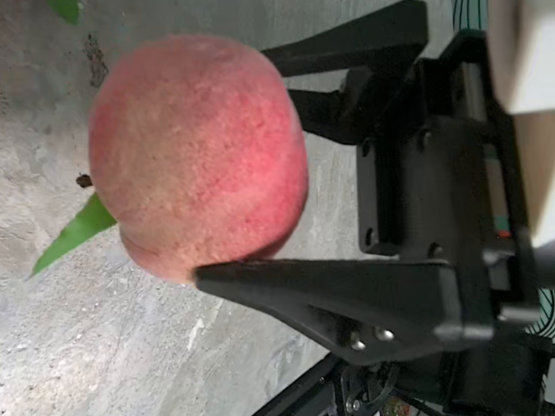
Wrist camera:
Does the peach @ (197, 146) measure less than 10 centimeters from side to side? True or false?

true

